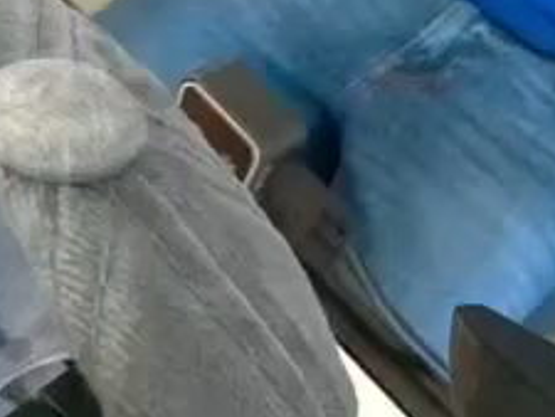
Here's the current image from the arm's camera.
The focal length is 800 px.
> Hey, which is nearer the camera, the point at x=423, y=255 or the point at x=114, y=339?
the point at x=114, y=339
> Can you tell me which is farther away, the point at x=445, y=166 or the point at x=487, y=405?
the point at x=445, y=166
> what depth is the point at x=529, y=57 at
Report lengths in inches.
approx. 25.2 in
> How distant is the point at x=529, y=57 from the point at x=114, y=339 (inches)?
approx. 24.3 in
